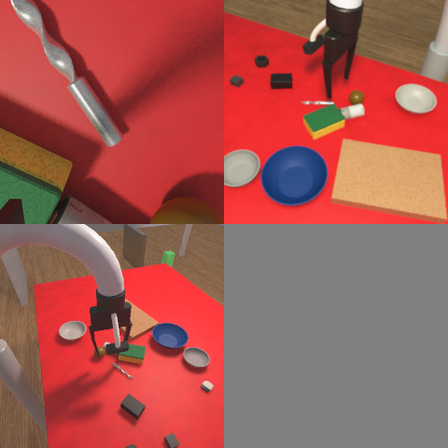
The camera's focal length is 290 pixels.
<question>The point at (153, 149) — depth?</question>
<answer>~165 mm</answer>
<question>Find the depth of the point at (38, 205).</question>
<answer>~138 mm</answer>
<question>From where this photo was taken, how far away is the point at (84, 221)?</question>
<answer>~154 mm</answer>
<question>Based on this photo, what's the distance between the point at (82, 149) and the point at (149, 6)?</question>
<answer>~84 mm</answer>
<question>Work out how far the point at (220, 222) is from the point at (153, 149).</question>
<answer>~50 mm</answer>
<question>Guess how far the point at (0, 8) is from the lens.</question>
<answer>~147 mm</answer>
